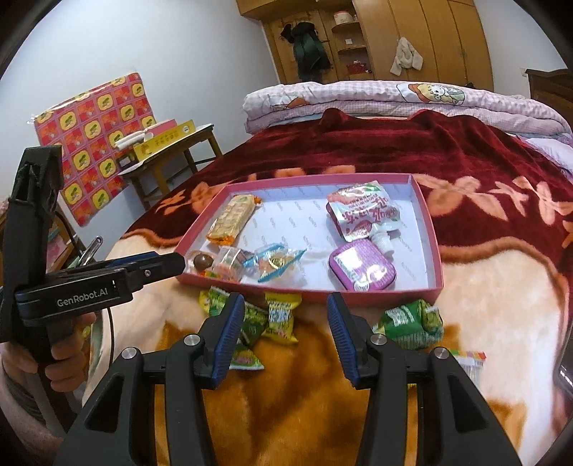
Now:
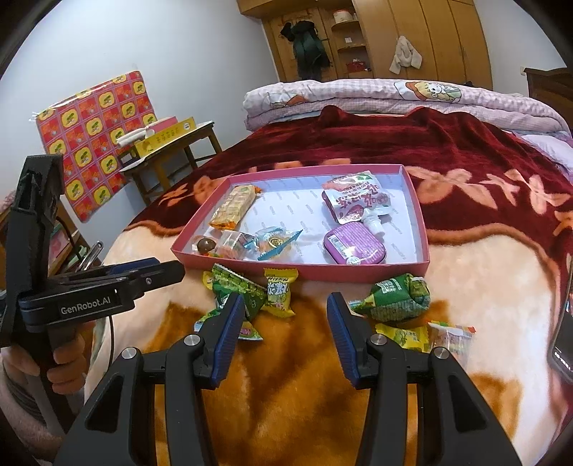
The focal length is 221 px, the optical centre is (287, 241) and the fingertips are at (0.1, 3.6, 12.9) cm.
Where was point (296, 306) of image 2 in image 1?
[300, 332]
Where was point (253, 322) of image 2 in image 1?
[253, 349]
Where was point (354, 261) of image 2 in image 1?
[362, 284]
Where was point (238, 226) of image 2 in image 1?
[237, 241]
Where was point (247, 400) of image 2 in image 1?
[248, 429]
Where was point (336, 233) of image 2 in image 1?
[343, 252]
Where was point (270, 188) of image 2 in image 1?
[270, 197]
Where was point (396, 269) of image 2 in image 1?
[408, 296]
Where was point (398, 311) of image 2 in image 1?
[409, 344]
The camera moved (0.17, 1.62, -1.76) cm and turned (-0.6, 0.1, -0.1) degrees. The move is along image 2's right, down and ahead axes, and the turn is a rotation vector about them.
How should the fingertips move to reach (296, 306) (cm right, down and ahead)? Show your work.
In image 1: (300, 332)
Lens distortion: too large to triangulate
Depth ~ 19.2 cm
Right of the camera ~ 0.8 cm
Down from the camera ~ 5.9 cm
Offset = (right, down, depth) - fingertips = (0.8, 5.9, 19.2) - (0.1, 3.6, 12.9) = (0.7, 2.3, 6.3) cm
Between the fingers? no
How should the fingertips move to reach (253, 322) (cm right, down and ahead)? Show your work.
In image 1: (253, 349)
Lens distortion: too large to triangulate
Depth ~ 19.1 cm
Right of the camera ~ -3.1 cm
Down from the camera ~ 7.5 cm
Offset = (right, down, depth) - fingertips = (-3.1, 7.5, 19.1) - (0.1, 3.6, 12.9) = (-3.2, 3.9, 6.2) cm
Between the fingers? no
